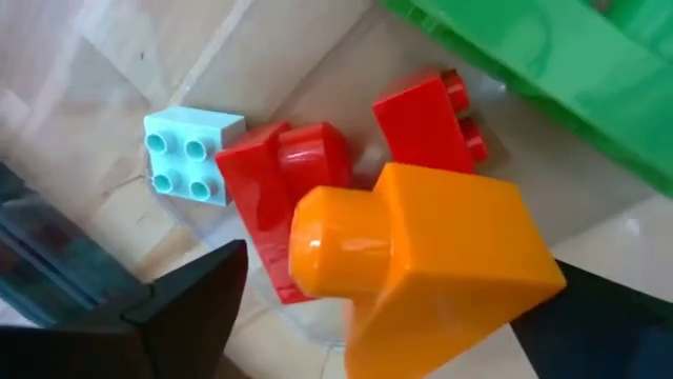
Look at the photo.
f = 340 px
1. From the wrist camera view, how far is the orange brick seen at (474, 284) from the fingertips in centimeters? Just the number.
4.5
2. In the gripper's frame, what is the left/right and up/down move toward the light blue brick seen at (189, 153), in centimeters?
left by 6.5 and up by 2.7
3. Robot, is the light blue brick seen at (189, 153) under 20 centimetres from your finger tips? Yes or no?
yes
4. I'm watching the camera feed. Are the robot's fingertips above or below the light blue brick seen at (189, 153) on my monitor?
below
